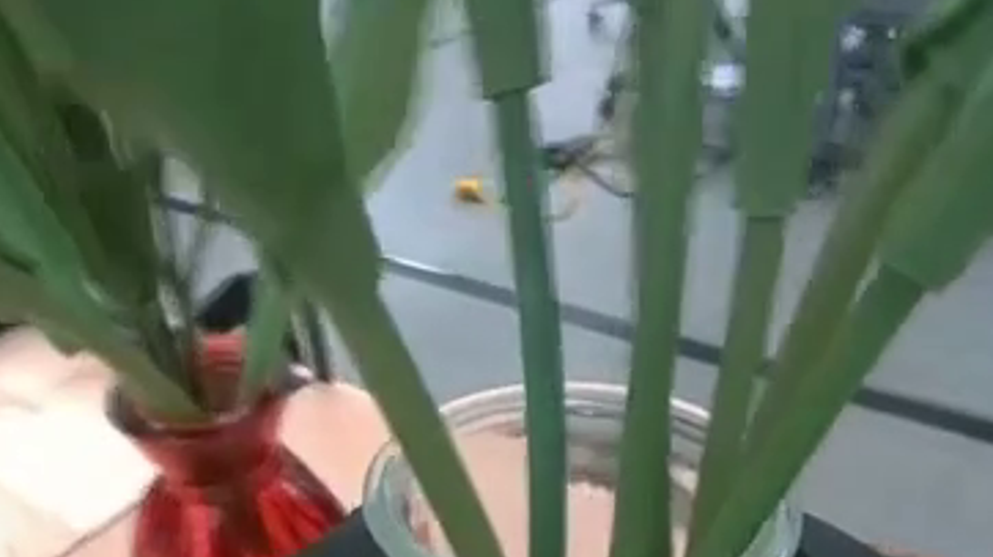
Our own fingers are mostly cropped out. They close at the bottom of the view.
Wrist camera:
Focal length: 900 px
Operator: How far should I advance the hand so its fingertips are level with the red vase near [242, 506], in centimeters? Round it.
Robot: That'd be 7 centimeters.
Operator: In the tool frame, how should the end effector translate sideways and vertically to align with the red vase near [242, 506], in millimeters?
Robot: Move the gripper 62 millimeters left and 35 millimeters down.
